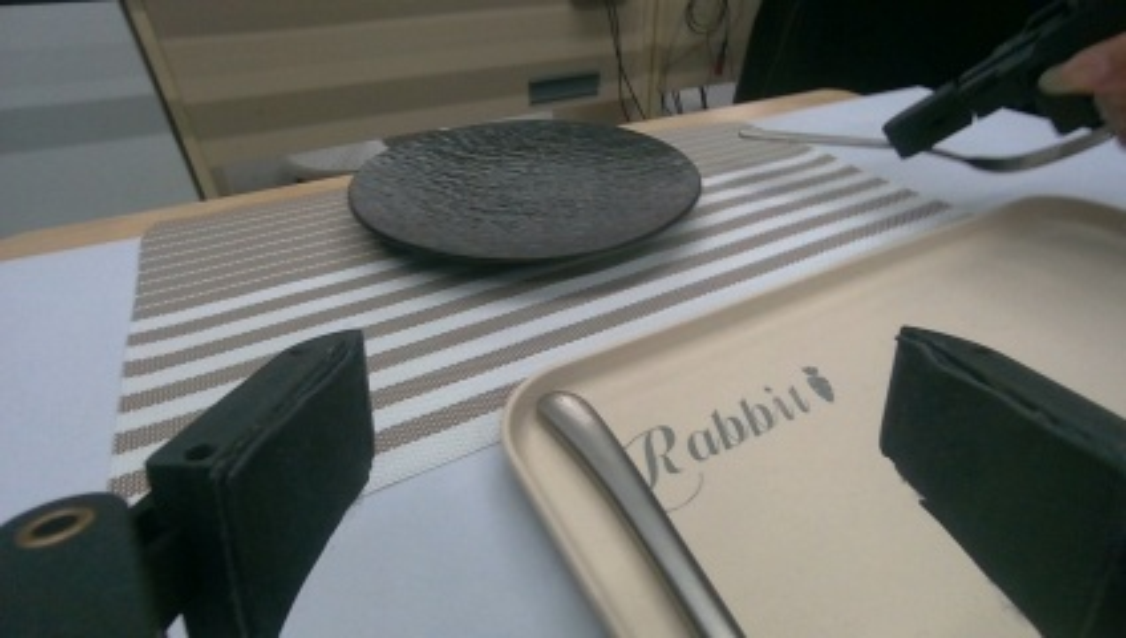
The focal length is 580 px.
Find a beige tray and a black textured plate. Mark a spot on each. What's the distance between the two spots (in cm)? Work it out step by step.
Beige tray: at (829, 562), depth ≈ 16.2 cm
Black textured plate: at (527, 190), depth ≈ 36.2 cm
Difference in the image plane ≈ 17.8 cm
Depth difference = 36.2 − 16.2 = 20.0 cm
Total distance = √(difference in the image plane² + depth difference²) = √(17.8² + 20.0²) = 26.8 cm
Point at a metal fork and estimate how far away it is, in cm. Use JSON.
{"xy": [999, 163], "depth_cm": 40.1}
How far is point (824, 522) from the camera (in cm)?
17.2
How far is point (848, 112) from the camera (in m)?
0.528
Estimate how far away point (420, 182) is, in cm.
35.5
